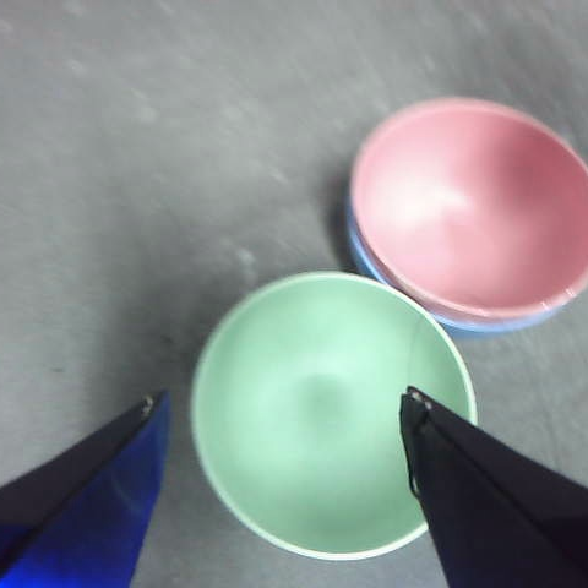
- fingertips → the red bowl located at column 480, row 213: 13.2 inches
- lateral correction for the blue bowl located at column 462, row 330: right
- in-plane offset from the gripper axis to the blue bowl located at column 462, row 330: right by 4.1 inches, then down by 2.5 inches
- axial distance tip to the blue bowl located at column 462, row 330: 7.5 inches
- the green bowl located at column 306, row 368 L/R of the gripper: right
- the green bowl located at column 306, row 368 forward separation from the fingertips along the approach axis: 8.4 inches
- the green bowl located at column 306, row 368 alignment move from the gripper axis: right by 0.5 inches, then down by 4.1 inches
